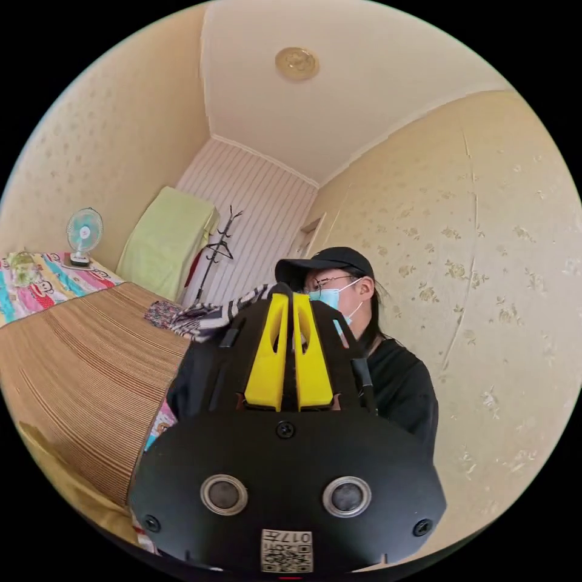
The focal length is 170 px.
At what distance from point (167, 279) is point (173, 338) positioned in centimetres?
152.7

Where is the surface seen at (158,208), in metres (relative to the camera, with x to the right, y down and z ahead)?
(-1.979, -1.298, 1.853)

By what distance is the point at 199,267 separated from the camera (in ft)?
8.055

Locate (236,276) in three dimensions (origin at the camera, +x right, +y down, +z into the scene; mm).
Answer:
(-903, -328, 2649)

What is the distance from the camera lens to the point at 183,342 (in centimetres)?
99.1

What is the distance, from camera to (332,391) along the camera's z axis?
64mm

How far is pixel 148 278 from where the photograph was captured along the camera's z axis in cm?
193.0

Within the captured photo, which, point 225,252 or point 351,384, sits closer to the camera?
point 351,384

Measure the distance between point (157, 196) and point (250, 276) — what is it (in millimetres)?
1988

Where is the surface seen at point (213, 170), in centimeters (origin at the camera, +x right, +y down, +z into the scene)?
(-132.7, -209.7, 220.1)

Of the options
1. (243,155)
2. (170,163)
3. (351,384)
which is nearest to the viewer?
(351,384)

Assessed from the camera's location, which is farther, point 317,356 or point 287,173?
point 287,173

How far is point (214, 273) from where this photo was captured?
2532 mm

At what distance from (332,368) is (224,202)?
2.998 m

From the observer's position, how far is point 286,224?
9.024 feet

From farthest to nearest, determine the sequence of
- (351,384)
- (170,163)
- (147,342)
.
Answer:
(170,163)
(147,342)
(351,384)

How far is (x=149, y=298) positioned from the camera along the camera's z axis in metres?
1.169

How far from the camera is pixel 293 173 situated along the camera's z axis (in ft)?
8.493

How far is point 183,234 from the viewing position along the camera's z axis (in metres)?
2.040

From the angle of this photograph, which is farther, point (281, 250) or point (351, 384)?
point (281, 250)

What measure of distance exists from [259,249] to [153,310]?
1942 mm

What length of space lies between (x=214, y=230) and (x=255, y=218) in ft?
2.261

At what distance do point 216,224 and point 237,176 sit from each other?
0.916 metres
